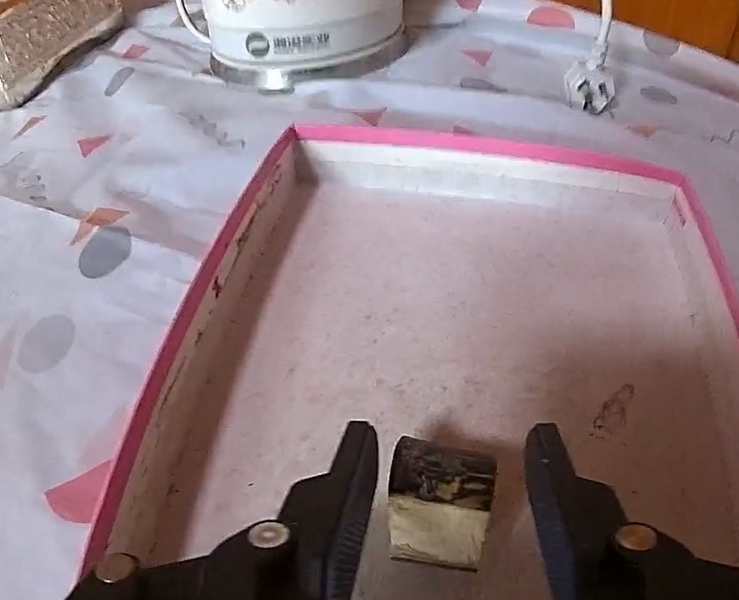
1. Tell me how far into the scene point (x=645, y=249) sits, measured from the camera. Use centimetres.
21.1 cm.
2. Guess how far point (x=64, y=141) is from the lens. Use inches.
11.9 in.
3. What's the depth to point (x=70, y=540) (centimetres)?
13.9 cm.
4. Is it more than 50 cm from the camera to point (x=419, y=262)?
No.
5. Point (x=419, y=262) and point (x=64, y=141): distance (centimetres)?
26.7 cm.
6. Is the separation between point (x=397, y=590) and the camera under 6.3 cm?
No.
